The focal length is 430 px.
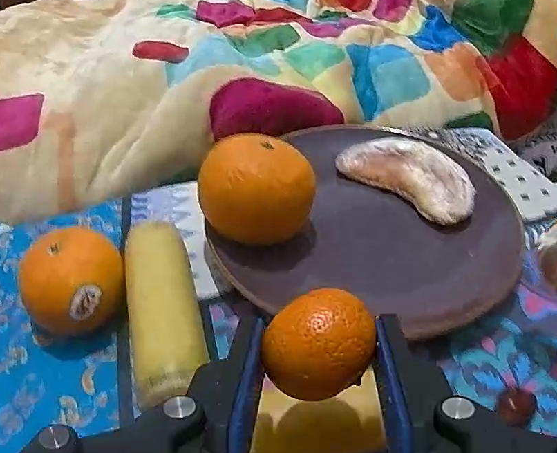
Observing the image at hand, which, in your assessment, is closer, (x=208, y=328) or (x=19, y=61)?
(x=208, y=328)

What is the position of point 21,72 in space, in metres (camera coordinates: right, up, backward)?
(-0.377, 0.217, -0.505)

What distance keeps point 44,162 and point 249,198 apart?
1.107 ft

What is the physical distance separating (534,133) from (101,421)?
0.683 m

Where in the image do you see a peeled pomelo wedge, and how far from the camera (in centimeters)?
(410,180), 27.6 centimeters

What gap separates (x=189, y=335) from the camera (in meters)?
0.186

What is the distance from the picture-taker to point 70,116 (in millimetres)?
454

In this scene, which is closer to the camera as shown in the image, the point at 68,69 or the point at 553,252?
the point at 553,252

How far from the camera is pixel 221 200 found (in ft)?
0.727

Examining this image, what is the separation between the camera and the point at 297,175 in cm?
22.7

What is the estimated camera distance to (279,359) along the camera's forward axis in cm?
10.6

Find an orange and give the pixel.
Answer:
[71,279]

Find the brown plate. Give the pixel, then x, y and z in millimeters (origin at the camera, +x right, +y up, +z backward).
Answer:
(389, 258), at (65, -19, -244)

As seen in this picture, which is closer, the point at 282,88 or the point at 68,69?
the point at 282,88

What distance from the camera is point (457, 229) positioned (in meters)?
0.256

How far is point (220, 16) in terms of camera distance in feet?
2.754

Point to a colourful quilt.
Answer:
[251, 64]

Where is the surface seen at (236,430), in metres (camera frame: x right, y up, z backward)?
(-0.009, -0.039, -0.076)

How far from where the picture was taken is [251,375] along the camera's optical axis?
9.3cm

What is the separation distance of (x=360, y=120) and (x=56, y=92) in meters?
0.398

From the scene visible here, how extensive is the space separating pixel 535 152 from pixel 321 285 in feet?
1.848
